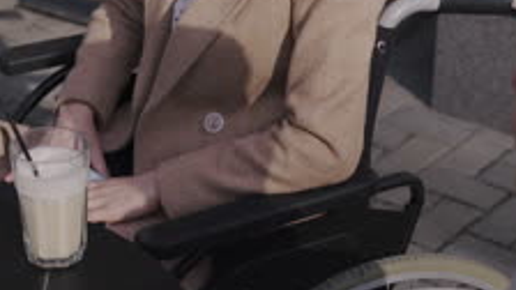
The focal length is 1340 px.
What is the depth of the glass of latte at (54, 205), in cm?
222.9
